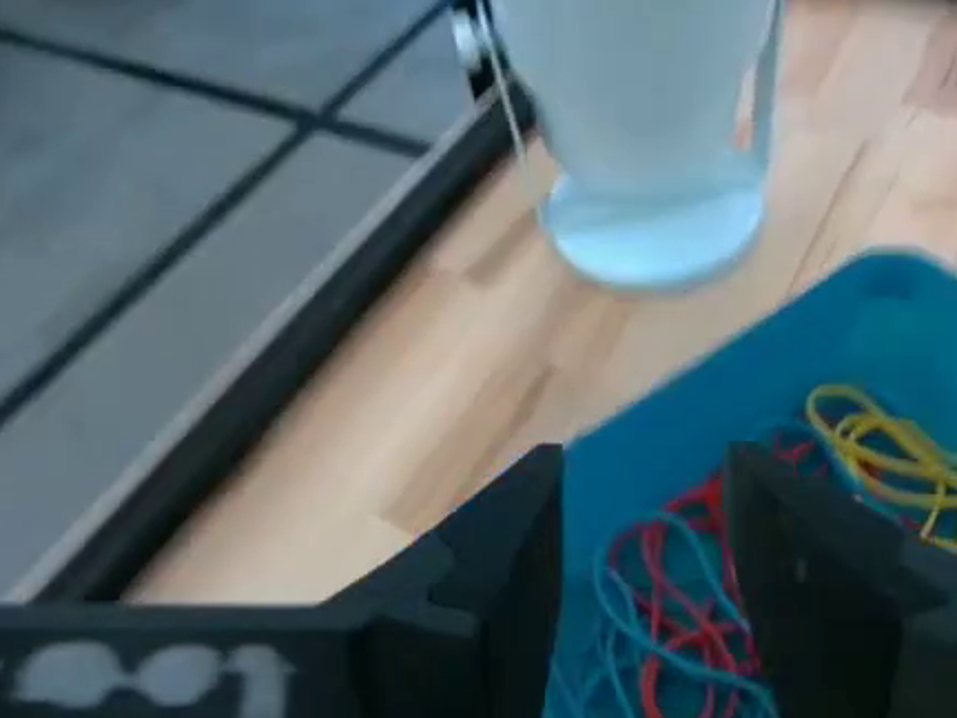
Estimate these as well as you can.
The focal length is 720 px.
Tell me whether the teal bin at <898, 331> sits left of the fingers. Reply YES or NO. NO.
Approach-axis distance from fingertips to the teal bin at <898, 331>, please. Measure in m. 0.141m.
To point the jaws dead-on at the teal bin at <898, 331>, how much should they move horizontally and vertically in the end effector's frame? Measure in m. 0.099m to the right, then 0.023m down.
